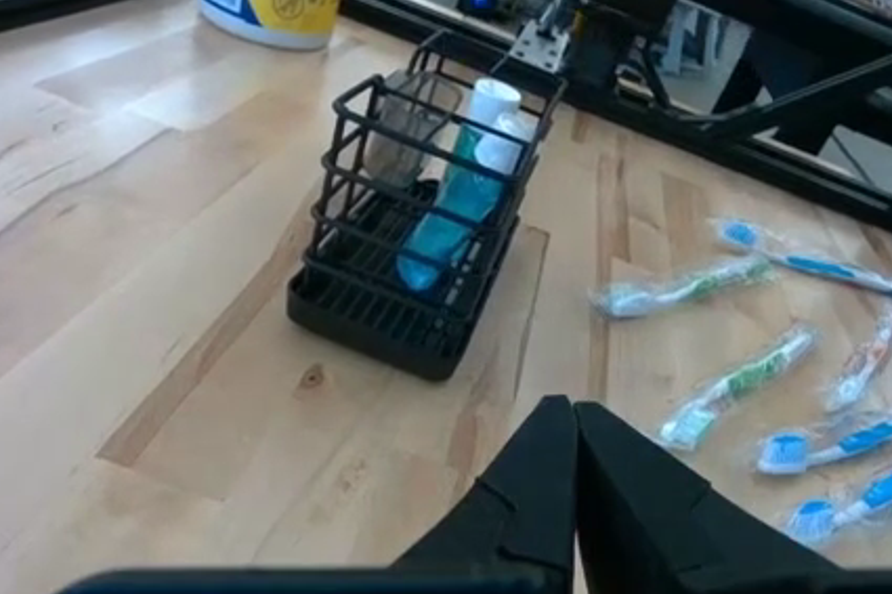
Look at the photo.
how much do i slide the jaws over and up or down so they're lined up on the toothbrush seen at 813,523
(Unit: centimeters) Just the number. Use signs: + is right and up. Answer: (11.5, -12.3)
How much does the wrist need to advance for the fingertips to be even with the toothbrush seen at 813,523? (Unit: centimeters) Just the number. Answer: 13.6
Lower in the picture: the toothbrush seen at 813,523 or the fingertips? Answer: the toothbrush seen at 813,523
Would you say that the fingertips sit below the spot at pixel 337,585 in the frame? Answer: no
